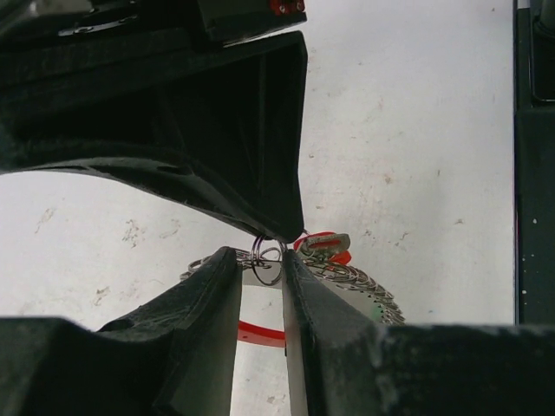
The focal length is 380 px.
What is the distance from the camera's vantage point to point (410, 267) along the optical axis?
0.292 metres

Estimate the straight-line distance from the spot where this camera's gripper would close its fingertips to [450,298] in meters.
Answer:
0.187

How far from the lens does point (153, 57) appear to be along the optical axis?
81 millimetres

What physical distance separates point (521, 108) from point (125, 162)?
36.5cm

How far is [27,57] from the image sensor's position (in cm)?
6.1

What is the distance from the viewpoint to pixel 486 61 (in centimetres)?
37.9

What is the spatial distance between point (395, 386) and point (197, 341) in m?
0.047

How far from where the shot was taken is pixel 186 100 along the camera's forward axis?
0.105m

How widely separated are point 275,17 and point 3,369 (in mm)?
102

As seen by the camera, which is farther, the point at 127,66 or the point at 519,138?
the point at 519,138

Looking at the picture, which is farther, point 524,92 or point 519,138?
point 524,92

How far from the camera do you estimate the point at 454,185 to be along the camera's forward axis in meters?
0.318

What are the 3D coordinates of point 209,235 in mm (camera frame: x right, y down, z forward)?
(-67, 27, 366)

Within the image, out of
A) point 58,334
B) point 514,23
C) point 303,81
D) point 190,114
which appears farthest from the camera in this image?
point 514,23

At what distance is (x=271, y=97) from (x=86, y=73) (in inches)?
2.93

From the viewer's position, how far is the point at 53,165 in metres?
0.069

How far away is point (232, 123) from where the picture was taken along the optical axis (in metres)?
0.122

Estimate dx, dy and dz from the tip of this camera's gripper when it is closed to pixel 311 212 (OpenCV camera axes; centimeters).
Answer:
(3.9, -1.4, 19.6)

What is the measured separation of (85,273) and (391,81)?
1.256ft

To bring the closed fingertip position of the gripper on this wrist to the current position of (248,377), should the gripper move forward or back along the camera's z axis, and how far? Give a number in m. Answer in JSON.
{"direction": "forward", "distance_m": 0.134}

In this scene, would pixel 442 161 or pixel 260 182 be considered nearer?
pixel 260 182

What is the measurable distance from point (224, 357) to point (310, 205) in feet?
0.842

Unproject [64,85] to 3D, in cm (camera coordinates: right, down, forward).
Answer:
(-3.8, -2.2, 6.6)

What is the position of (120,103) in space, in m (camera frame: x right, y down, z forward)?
(-0.036, -0.024, 0.085)

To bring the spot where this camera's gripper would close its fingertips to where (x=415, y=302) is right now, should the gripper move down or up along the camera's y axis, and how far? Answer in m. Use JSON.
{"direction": "down", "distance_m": 0.051}

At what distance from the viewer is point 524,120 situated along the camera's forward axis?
1.082 ft

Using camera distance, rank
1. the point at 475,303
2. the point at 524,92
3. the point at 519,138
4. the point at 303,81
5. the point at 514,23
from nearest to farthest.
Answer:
the point at 303,81 < the point at 475,303 < the point at 519,138 < the point at 524,92 < the point at 514,23
